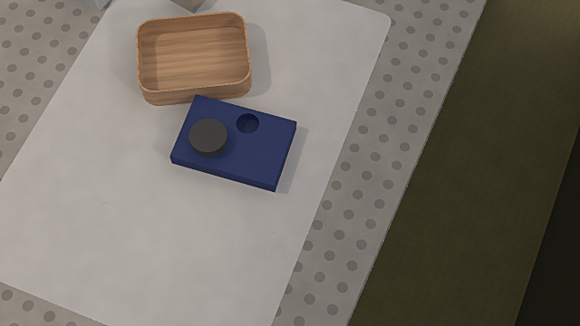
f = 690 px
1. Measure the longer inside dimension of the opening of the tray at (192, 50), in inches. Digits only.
4.8
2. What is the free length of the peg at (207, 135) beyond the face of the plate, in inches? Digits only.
0.5
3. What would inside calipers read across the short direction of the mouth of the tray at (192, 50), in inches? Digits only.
3.8
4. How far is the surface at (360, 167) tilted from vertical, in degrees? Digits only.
90
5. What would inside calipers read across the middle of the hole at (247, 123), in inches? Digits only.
1.0
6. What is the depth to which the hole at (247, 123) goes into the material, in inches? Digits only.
0.5
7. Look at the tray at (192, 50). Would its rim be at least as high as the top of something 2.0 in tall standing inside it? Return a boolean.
False
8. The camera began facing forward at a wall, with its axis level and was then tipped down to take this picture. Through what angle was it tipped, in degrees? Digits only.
65
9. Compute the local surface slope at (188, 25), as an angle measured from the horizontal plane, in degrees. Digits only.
90
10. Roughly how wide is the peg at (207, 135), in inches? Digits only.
1.6
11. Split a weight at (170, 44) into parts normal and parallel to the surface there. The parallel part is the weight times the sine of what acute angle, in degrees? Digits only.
0
